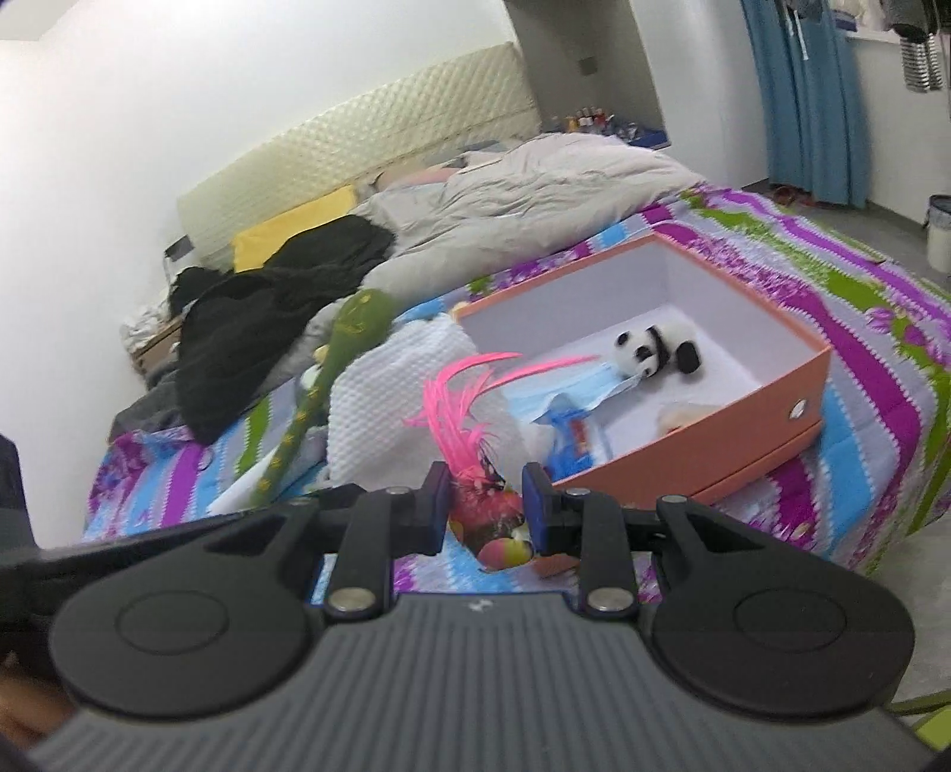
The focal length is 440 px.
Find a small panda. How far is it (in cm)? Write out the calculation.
Position in the image: (645, 352)
Edge pixels: (654, 325), (658, 371)
Apparent span = √((658 - 654)² + (371 - 325)²) = 46 px
Actual span ≈ 5.5 cm
Depth = focal length × actual span / apparent span = 440 × 5.5 / 46 = 52.6 cm
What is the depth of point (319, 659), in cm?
4.3
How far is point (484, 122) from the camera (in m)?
1.890
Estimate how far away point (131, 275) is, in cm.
167.0
